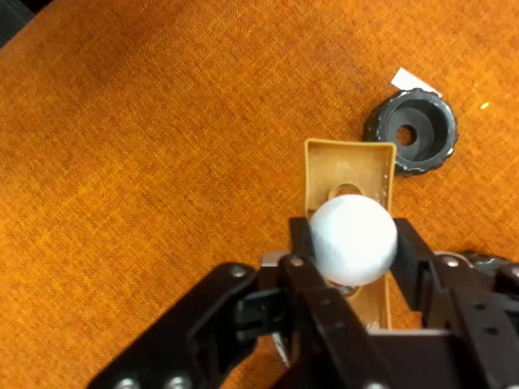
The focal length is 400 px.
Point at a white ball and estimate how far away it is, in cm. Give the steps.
Pixel: (351, 223)
Endpoints: (348, 195), (362, 284)
Size in the image = sqrt((362 - 348)^2 + (284 - 195)^2) = 90 px
Real size ≈ 3.5 cm
Distance = focal length * real size / size in the image = 400 * 3.5 / 90 = 15.6 cm
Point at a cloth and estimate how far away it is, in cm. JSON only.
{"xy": [125, 128], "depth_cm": 29.4}
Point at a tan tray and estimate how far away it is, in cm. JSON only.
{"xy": [351, 166], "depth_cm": 19.1}
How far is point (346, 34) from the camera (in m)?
0.300
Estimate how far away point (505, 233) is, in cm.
30.4
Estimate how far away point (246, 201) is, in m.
0.296
